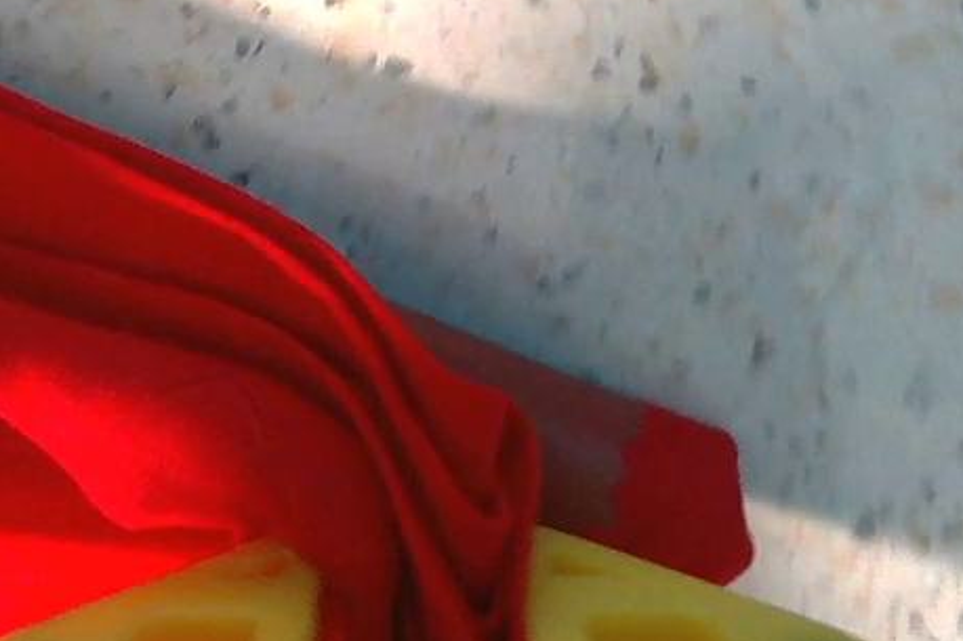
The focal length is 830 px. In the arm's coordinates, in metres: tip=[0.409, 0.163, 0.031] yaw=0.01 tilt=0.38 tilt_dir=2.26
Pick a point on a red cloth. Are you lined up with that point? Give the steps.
Red cloth: at (45, 366)
Where the gripper would land: (417, 564)
Error right in the picture: about -0.039 m
Error up in the picture: about 0.024 m
Picture right, in the arm's axes = (cos(yaw), sin(yaw)) = (cos(0.01), sin(0.01)) = (1.000, 0.010)
Picture up, in the arm's axes = (-sin(yaw), cos(yaw)) = (-0.010, 1.000)
Move = error right * picture right + error up * picture up = -0.039 * (1.000, 0.010) + 0.024 * (-0.010, 1.000) = (-0.039, 0.024) m
Target = tip + move = (0.409, 0.163) + (-0.039, 0.024) = (0.370, 0.187) m
Length of the move = sqrt((-0.039)^2 + 0.024^2) = 0.046 m
Lined up (within 0.02 m)? 0.046 >= 0.02, so no
